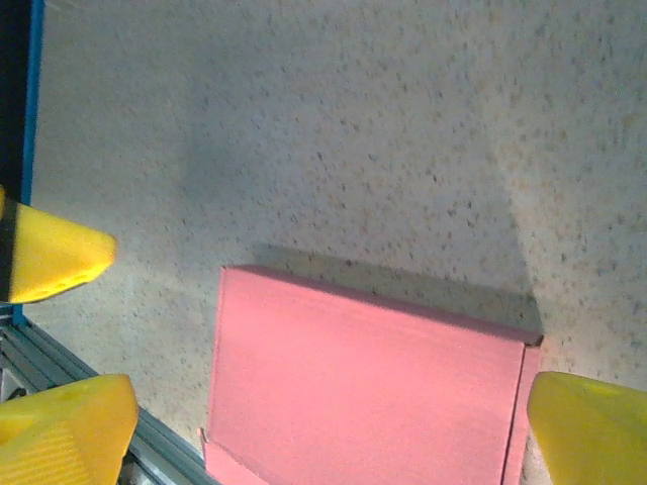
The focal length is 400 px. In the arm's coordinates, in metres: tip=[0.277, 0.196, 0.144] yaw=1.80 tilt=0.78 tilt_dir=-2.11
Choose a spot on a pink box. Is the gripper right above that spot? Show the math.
Pink box: at (342, 386)
Where the gripper would land: (465, 332)
Offset right in the image ~ -0.068 m
Offset up in the image ~ -0.036 m
Image right, in the arm's axes = (cos(yaw), sin(yaw)) = (cos(1.80), sin(1.80)) = (-0.227, 0.974)
Image up, in the arm's axes = (-sin(yaw), cos(yaw)) = (-0.974, -0.227)
Move = offset right * image right + offset up * image up = -0.068 * (-0.227, 0.974) + (-0.036) * (-0.974, -0.227) = (0.051, -0.058) m
New position = tip + move = (0.277, 0.196) + (0.051, -0.058) = (0.328, 0.138) m
Distance to move = sqrt(0.051**2 + (-0.058)**2) = 0.077 m
Lined up (within 0.02 m)? 0.077 >= 0.02, so no
